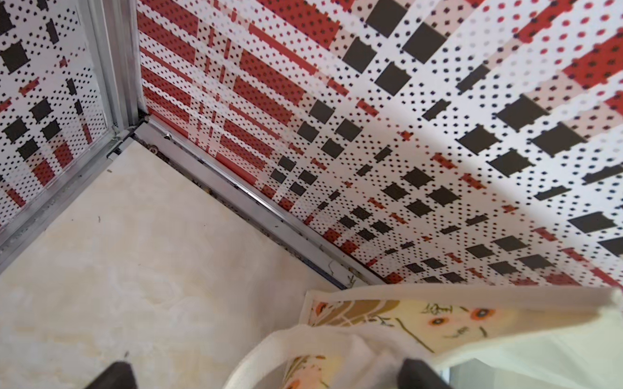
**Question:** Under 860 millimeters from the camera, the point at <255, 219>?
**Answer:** Yes

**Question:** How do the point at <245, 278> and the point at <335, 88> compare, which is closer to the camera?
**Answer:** point at <335, 88>

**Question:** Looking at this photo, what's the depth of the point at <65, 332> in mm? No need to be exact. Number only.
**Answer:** 282

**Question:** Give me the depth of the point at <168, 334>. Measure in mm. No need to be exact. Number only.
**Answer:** 322

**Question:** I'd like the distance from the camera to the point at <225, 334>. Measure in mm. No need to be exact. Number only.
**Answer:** 347

